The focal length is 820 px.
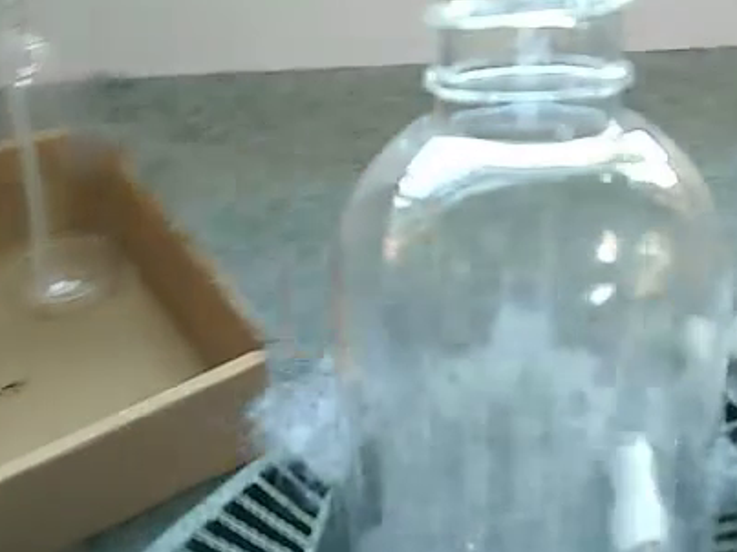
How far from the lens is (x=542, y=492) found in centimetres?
10.1

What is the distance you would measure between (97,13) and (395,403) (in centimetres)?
37.2

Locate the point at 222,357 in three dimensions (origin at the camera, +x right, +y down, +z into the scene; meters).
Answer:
(-0.046, 0.026, 0.264)

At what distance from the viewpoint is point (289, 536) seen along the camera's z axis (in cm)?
10.5

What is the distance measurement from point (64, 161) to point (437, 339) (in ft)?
0.734

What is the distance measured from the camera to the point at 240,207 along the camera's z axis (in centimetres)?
35.6

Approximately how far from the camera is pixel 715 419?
0.107m

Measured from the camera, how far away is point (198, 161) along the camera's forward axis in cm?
38.2

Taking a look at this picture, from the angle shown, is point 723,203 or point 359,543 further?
point 723,203

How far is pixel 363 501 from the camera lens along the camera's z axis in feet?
0.375

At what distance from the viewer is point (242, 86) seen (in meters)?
0.438

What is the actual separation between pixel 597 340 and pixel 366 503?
0.039 meters

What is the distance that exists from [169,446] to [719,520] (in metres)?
0.162

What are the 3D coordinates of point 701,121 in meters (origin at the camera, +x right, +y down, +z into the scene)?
(0.171, -0.079, 0.419)

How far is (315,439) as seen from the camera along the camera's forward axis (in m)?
0.117

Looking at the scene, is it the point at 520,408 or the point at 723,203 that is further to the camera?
the point at 723,203

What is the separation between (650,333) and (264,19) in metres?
0.372

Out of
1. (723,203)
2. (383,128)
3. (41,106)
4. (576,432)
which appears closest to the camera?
(576,432)

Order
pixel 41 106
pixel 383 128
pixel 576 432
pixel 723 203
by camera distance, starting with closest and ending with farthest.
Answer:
1. pixel 576 432
2. pixel 41 106
3. pixel 723 203
4. pixel 383 128

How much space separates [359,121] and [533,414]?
0.328 meters

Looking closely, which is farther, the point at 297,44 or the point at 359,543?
the point at 297,44

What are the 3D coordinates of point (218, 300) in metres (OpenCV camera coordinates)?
(-0.046, 0.008, 0.258)

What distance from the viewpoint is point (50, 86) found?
26.5 centimetres
